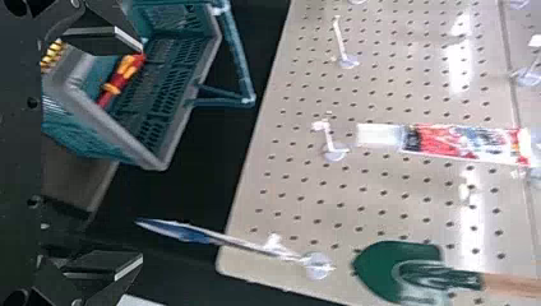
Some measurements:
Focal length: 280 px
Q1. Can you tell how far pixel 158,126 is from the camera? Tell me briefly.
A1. In camera coordinates, pixel 158,126 has a depth of 46.9 cm.

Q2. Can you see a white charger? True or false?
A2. False.

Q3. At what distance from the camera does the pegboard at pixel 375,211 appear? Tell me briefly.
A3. Measured from the camera, the pegboard at pixel 375,211 is 38.9 cm away.

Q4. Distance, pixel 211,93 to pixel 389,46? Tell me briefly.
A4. Measured in 3D, the distance from pixel 211,93 to pixel 389,46 is 33.7 cm.

